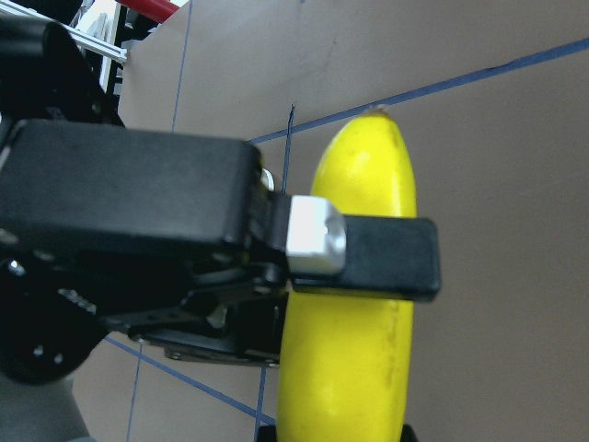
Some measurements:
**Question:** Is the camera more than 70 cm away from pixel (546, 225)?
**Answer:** no

